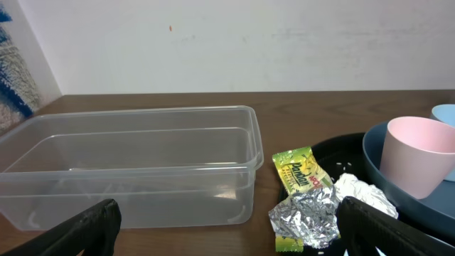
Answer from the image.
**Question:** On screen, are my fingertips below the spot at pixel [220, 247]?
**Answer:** No.

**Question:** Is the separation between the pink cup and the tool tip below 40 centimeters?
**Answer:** Yes.

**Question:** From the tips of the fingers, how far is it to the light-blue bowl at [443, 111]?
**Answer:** 35.6 centimeters.

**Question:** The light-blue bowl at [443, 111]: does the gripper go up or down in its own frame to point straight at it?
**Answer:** Down.

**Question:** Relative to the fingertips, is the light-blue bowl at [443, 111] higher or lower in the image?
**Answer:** Higher.

